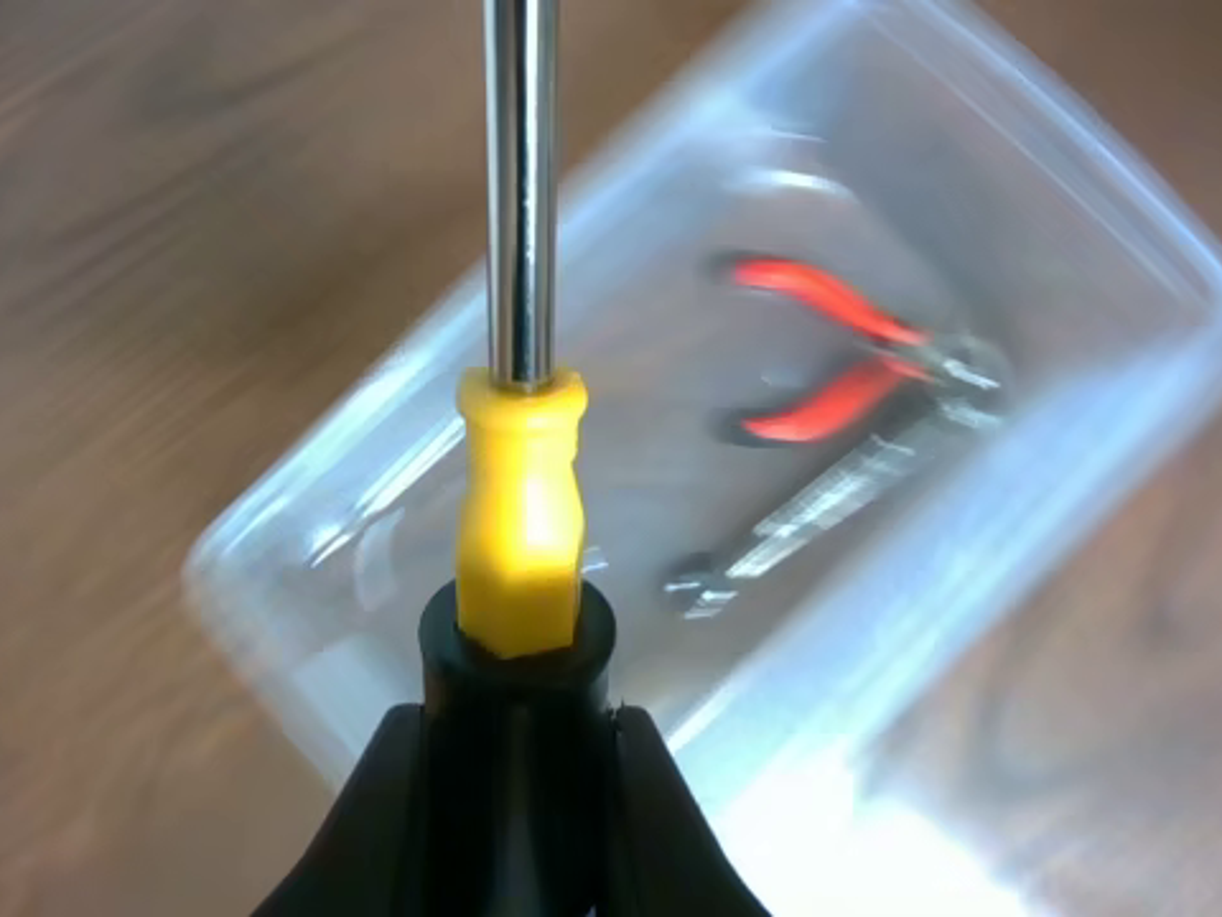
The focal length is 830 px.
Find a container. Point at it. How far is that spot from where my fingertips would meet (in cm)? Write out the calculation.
Where the fingertips would meet: pixel (525, 752), depth ≈ 9.5 cm
Container: pixel (864, 143), depth ≈ 37.6 cm
Ahead = object depth - fingertip depth = 37.6 - 9.5 = 28.1 cm
Right of the fingertips ≈ 15.2 cm
Down from the fingertips ≈ -17.8 cm
Total distance = sqrt(ahead^2 + right^2 + down^2) = sqrt(28.1^2 + 15.2^2 + (-17.8)^2) = 36.6 cm
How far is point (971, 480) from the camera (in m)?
0.356
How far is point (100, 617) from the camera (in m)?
0.359
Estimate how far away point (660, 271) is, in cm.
37.0
